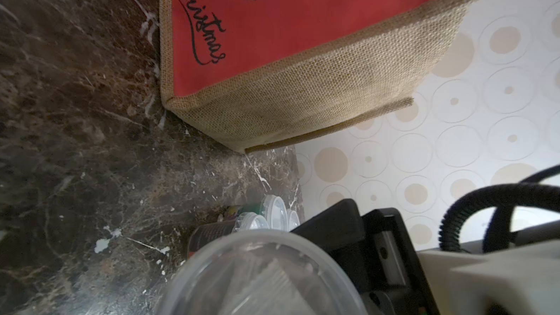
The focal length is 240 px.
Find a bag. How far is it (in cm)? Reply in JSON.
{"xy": [302, 47], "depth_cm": 18.9}
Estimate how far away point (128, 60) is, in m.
0.193
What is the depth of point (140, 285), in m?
0.179
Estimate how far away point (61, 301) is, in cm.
13.2
